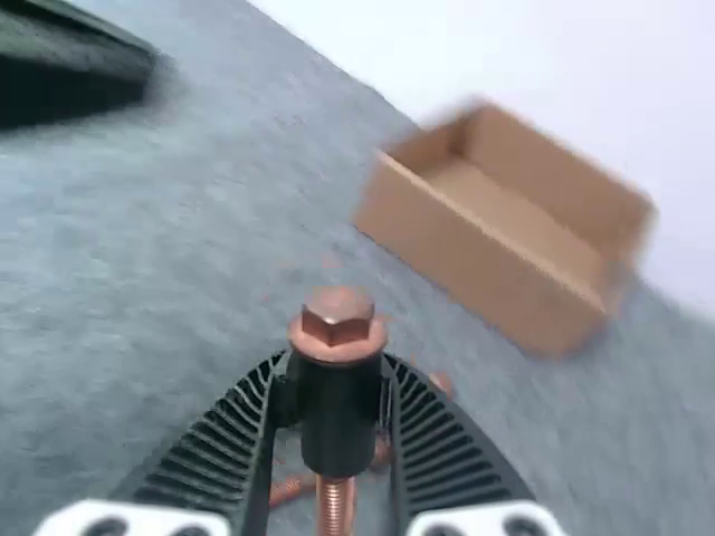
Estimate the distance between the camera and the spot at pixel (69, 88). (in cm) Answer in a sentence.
The estimated depth of the spot at pixel (69, 88) from the camera is 10.6 cm.
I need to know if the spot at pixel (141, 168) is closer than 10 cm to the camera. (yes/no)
no
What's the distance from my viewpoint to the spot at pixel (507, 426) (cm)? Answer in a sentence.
The picture puts the spot at pixel (507, 426) at a depth of 31.5 cm.
